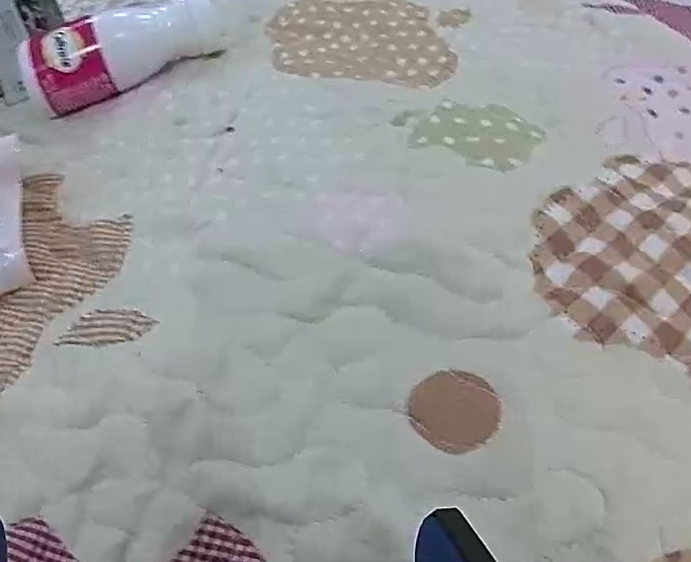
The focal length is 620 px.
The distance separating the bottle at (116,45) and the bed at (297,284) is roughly 190 mm.
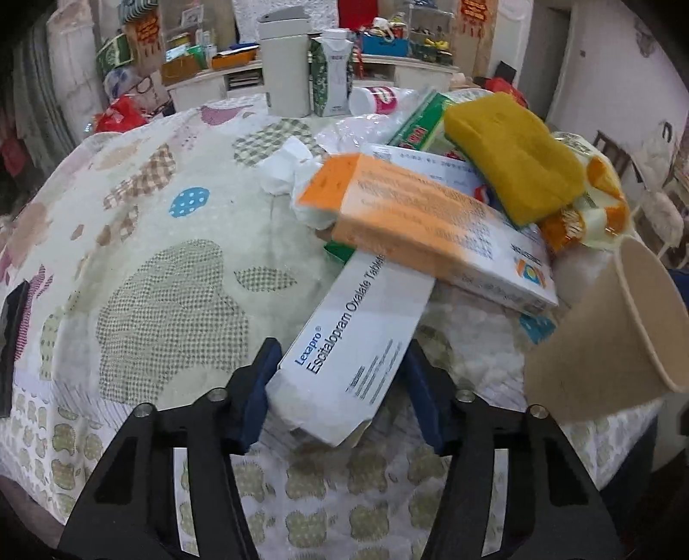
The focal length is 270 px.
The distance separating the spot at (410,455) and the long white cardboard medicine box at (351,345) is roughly 58 mm.
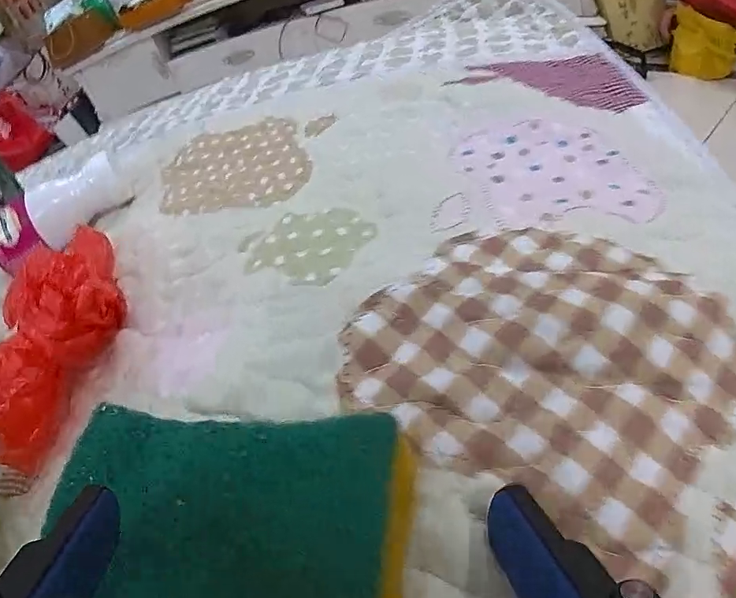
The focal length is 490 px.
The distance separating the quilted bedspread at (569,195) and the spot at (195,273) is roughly 168 mm.
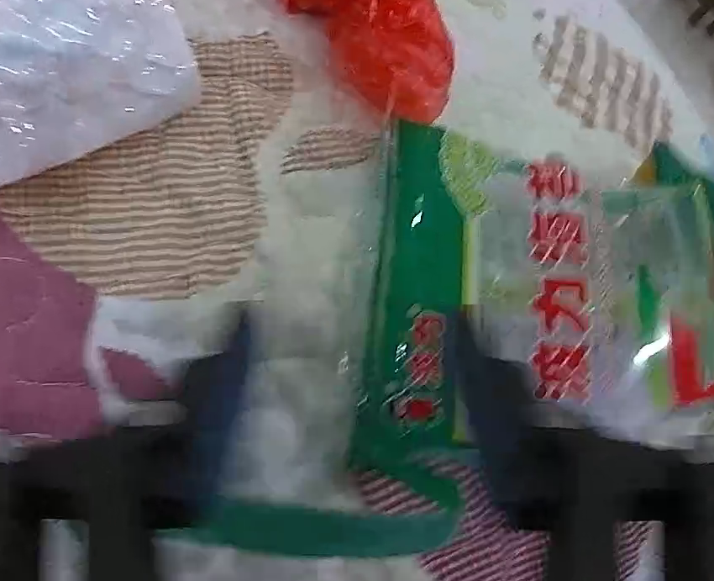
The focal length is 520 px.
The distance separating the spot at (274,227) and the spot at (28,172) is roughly 76 mm.
